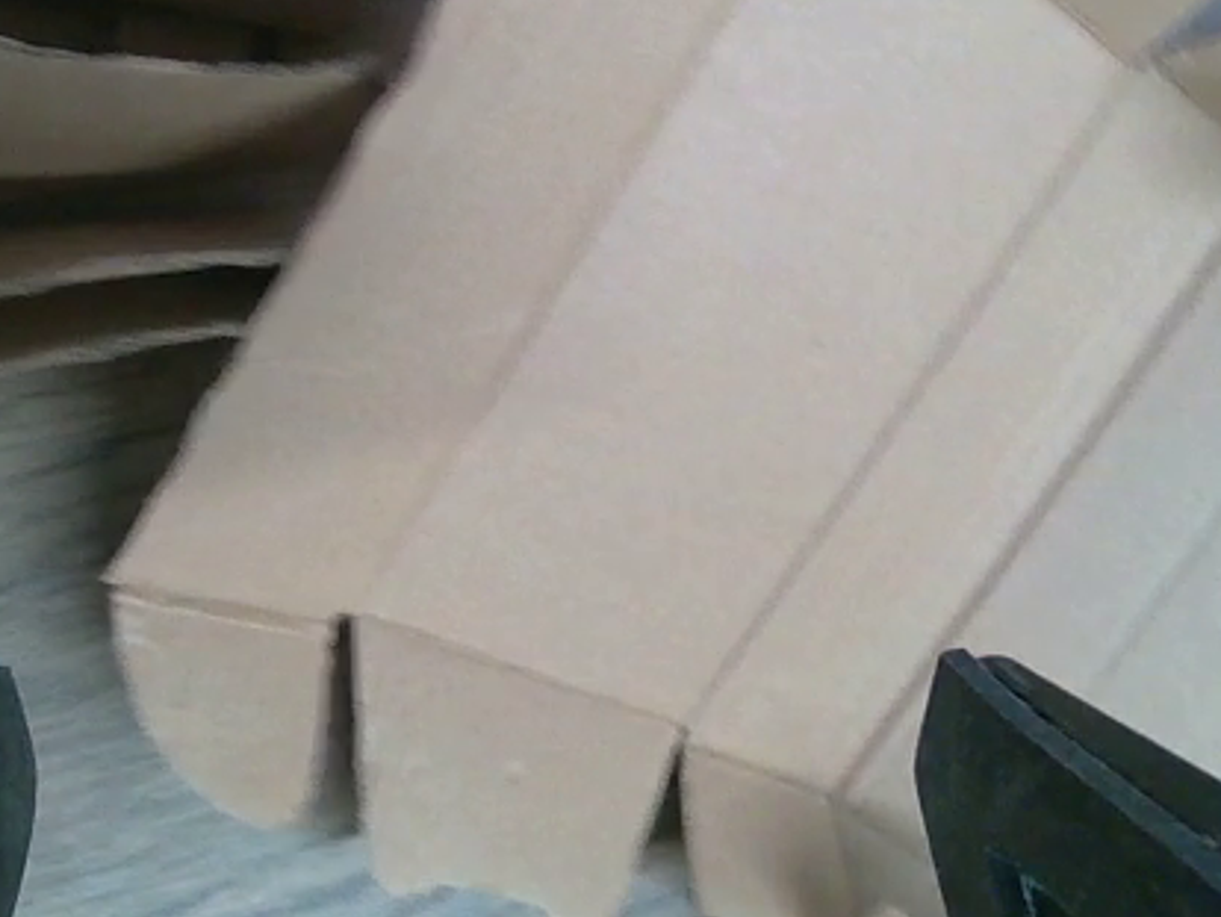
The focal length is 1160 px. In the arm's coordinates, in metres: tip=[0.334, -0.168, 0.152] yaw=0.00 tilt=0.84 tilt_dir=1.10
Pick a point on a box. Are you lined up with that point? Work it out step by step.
Box: at (794, 296)
Going straight down, the gripper lands at: (137, 693)
Error right in the picture ≈ 0.112 m
Error up in the picture ≈ 0.075 m
Picture right, in the arm's axes = (cos(yaw), sin(yaw)) = (cos(0.00), sin(0.00)) = (1.000, 0.000)
Picture up, in the arm's axes = (-sin(yaw), cos(yaw)) = (0.000, 1.000)
Move = error right · picture right + error up · picture up = 0.112 · (1.000, 0.000) + 0.075 · (0.000, 1.000) = (0.112, 0.075) m
Target = tip + move = (0.334, -0.168) + (0.112, 0.075) = (0.446, -0.093) m
Length of the move = √(0.112² + 0.075²) = 0.135 m
Lined up (within 0.02 m)? 0.135 ≥ 0.02, so no
